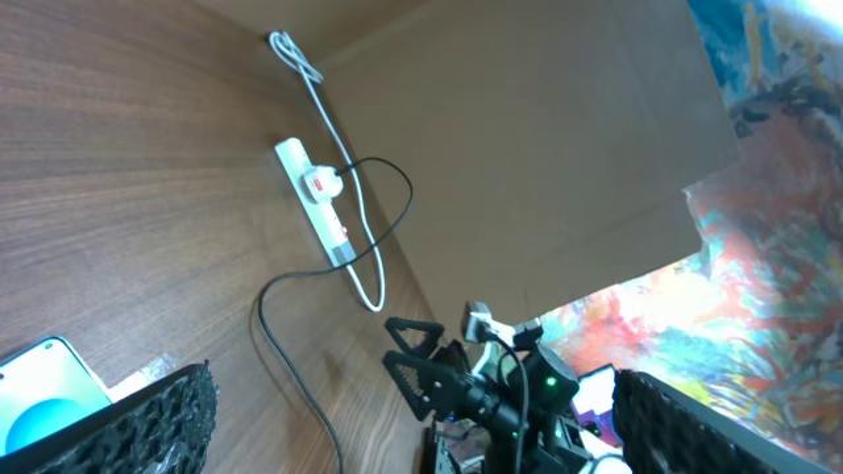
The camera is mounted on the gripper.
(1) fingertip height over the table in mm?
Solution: 226
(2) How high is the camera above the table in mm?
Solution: 259
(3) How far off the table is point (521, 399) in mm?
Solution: 190
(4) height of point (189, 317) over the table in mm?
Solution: 0
